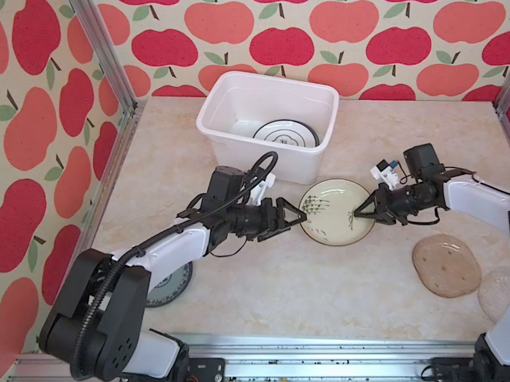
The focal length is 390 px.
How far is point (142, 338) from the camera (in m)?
0.537
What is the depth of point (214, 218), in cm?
67.7
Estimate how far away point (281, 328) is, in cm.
81.6
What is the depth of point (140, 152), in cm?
112.1
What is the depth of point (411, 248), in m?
0.928
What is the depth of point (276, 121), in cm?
110.9
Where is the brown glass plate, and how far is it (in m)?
(445, 264), 0.908 m
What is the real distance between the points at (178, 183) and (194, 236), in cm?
45.7
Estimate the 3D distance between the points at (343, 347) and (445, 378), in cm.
20.1
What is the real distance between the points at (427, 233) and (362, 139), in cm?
32.5
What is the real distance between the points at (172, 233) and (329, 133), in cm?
46.0
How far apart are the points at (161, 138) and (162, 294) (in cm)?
46.5
